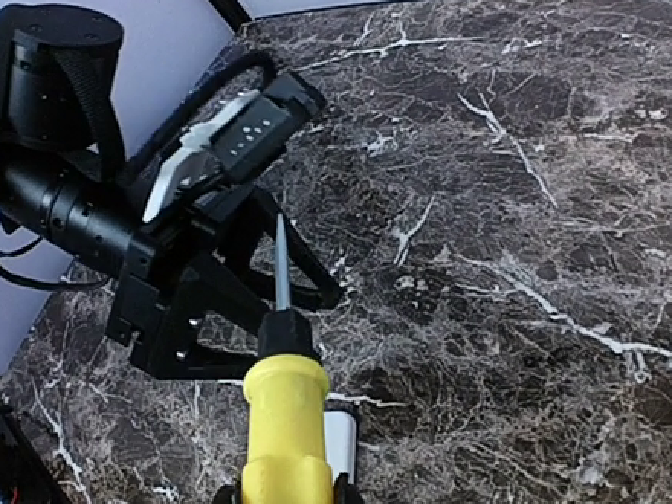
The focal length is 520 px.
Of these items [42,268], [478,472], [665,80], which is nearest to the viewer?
[478,472]

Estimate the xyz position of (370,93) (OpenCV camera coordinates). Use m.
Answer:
(0.039, -0.172, 0.553)

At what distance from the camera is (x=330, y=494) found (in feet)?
0.28

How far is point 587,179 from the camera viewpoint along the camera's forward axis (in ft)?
1.24

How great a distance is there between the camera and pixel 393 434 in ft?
1.13

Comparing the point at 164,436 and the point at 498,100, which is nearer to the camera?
the point at 164,436

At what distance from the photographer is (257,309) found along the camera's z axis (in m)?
0.23

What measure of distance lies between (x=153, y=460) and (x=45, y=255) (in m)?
0.40

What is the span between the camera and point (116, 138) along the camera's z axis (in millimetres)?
237

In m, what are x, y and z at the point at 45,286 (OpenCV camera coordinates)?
(-0.400, 0.049, 0.645)

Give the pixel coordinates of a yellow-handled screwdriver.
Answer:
(286,486)

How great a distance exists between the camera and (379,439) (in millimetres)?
348

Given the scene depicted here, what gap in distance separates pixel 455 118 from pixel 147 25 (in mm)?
541

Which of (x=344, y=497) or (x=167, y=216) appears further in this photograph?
(x=167, y=216)

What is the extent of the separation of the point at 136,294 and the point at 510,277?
0.856ft

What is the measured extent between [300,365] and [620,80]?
0.43 metres

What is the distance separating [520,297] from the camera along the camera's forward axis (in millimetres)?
356

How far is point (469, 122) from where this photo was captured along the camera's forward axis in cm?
46.4
